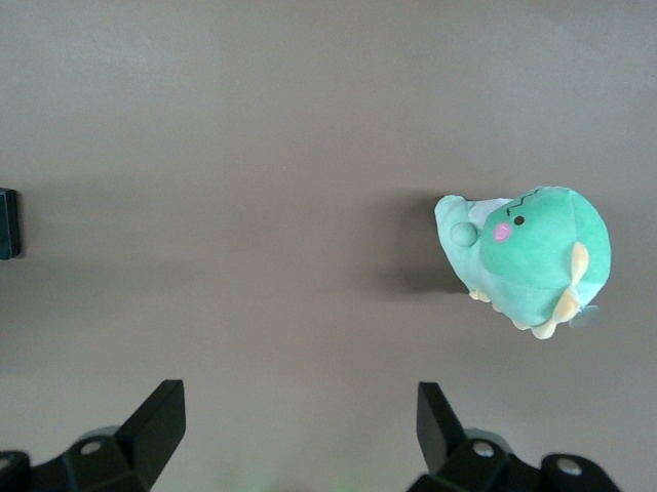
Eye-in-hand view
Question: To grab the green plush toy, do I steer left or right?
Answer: right

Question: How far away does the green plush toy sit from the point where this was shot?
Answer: 32.4 cm

